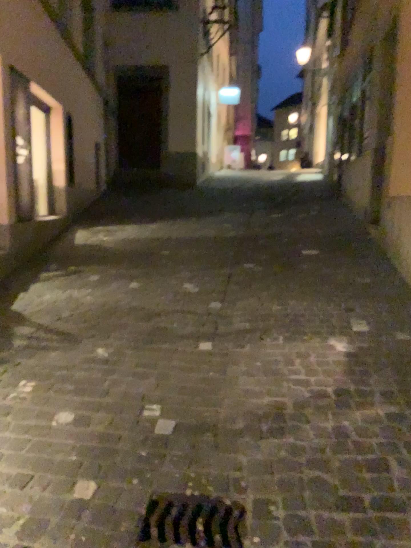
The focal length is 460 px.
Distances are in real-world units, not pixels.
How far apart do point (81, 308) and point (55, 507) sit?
1.96m

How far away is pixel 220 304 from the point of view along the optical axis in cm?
365

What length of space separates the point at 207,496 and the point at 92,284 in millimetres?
2573

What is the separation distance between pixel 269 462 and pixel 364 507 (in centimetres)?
40

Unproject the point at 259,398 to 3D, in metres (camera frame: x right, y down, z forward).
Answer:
(0.28, 0.67, 2.36)

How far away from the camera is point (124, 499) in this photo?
172 centimetres

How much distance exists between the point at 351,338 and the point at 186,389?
1188mm

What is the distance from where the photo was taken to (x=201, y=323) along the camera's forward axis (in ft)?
10.8

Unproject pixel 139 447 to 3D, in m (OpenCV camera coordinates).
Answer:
(-0.29, 0.78, 2.00)

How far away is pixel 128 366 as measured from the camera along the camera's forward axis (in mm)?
2684

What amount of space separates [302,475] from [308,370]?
85 cm

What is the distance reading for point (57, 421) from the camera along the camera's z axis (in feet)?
7.04

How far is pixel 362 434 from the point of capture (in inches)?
80.2

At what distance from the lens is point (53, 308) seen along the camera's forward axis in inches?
137

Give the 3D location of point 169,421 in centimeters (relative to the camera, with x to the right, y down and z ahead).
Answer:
(-17, 73, 219)

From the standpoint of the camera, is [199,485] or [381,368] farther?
[381,368]

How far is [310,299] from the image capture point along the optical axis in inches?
146

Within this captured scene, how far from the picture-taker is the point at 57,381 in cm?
249

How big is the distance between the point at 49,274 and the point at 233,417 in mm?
2680
